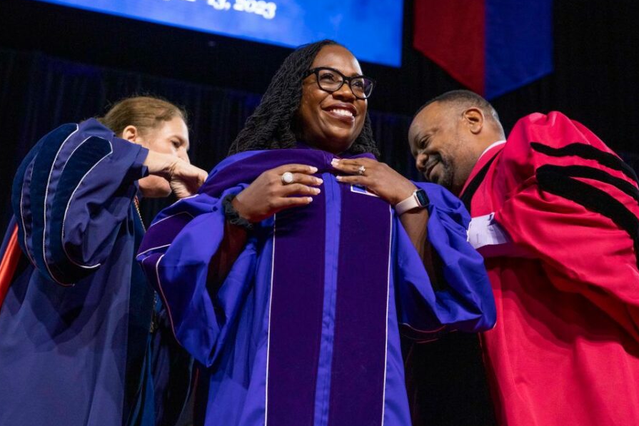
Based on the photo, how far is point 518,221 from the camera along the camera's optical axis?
2010 mm

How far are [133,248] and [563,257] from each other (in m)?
1.27

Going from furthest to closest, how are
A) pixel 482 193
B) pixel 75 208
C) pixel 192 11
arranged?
pixel 192 11 > pixel 482 193 > pixel 75 208

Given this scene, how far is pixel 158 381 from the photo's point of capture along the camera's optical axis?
7.84 feet

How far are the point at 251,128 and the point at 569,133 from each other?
976 millimetres

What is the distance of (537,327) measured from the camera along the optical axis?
6.80 feet

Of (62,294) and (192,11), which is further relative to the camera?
(192,11)

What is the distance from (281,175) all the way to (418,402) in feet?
3.86

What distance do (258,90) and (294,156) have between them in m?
4.12

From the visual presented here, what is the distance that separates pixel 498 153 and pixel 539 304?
0.64 m

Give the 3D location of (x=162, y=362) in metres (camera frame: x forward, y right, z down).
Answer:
(2.40, -0.54, 0.51)

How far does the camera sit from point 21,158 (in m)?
4.95

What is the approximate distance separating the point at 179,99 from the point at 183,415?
3602 millimetres

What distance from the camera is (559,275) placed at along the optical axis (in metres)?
2.02

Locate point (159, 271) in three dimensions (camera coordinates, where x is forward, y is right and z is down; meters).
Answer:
(1.60, -0.37, 0.13)

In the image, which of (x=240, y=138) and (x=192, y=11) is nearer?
(x=240, y=138)

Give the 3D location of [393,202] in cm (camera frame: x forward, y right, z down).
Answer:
(180, 19, -3)

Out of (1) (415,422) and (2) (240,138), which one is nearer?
(2) (240,138)

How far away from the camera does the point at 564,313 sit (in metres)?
2.07

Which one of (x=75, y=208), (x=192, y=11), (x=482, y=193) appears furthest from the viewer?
(x=192, y=11)

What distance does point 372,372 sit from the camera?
1625 mm

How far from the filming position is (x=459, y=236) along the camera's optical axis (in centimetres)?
178

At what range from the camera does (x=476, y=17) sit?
563cm
